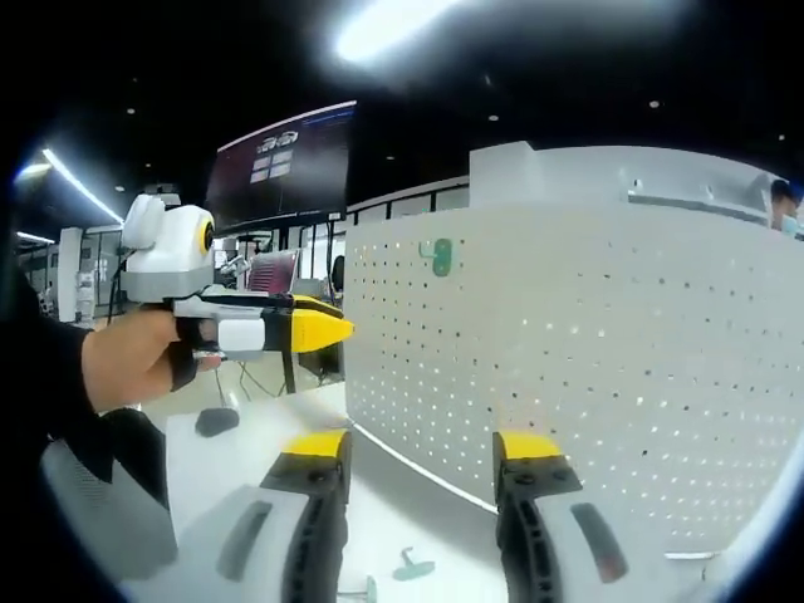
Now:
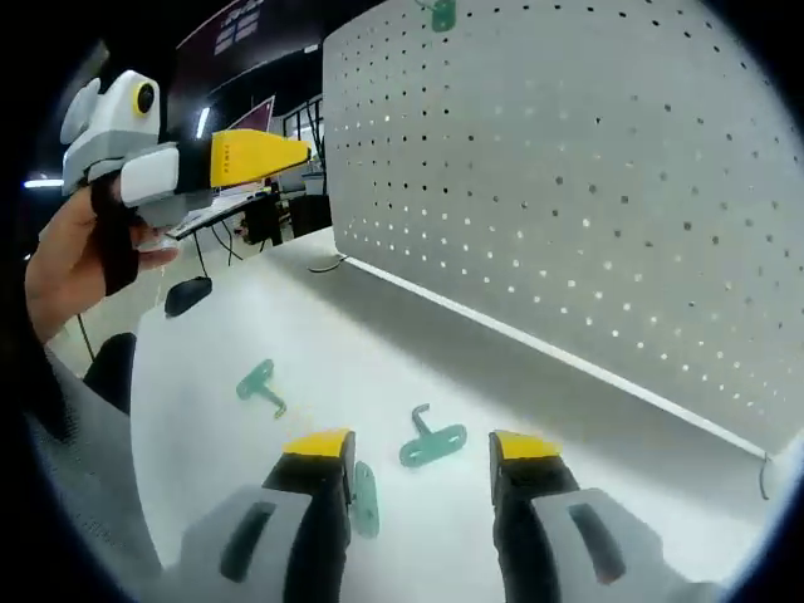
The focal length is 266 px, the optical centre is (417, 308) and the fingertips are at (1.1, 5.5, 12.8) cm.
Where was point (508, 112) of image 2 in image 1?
[485, 342]
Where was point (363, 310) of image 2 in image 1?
[364, 468]
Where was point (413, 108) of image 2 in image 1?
[415, 322]
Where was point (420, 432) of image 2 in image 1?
[406, 564]
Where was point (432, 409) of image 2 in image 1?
[415, 550]
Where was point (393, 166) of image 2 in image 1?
[396, 362]
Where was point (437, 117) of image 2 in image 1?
[432, 334]
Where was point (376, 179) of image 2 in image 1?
[382, 369]
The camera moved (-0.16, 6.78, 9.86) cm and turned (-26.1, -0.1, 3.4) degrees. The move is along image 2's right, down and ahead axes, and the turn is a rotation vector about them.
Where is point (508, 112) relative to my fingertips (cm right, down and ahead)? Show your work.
In image 1: (485, 342)
Lens distortion: too large to triangulate
Depth ≈ 15.3 cm
Right of the camera ≈ 6.9 cm
Down from the camera ≈ -15.0 cm
From the fingertips = (right, down, depth) − fingertips = (6.9, -15.0, 15.3) − (1.1, 5.5, 12.8) = (5.8, -20.5, 2.5) cm
Between the fingers? no
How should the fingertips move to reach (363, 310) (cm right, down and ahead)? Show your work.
In image 1: (364, 468)
Lens distortion: too large to triangulate
Depth ≈ 29.2 cm
Right of the camera = (x − centre x) × depth / focal length = (363 − 417) × 29.2 / 266 = -5.9 cm
Down from the camera = (y − centre y) × depth / focal length = (310 − 308) × 29.2 / 266 = 0.2 cm
From the fingertips = (right, down, depth) − fingertips = (-5.9, 0.2, 29.2) − (1.1, 5.5, 12.8) = (-7.0, -5.3, 16.4) cm
Between the fingers? no
